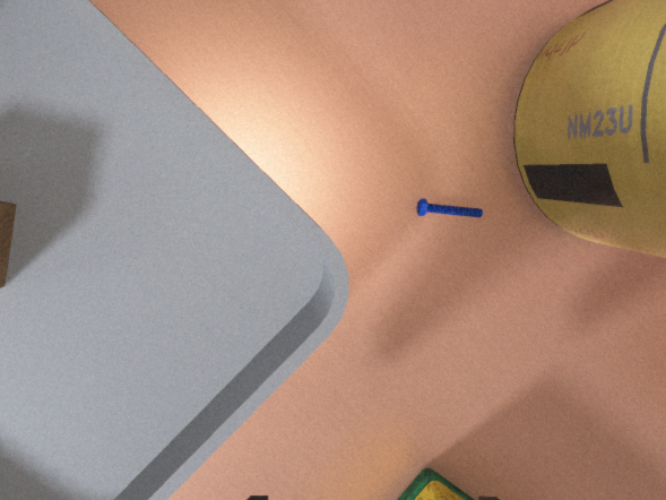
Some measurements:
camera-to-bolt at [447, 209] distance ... 0.149 meters
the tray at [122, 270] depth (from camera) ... 0.140 meters
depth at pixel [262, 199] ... 0.142 meters
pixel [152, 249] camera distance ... 0.140 meters
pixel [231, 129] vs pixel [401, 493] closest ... pixel [231, 129]
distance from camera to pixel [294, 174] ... 0.145 meters
